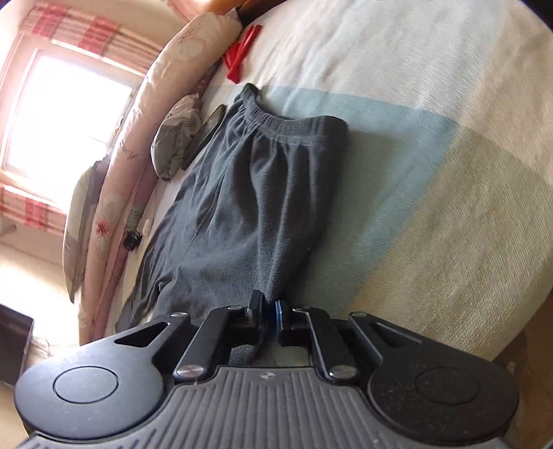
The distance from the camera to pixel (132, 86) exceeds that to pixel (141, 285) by 55 inches.
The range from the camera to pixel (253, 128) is 9 inches.
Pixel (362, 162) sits 5 inches from the camera.
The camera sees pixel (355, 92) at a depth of 6 inches.
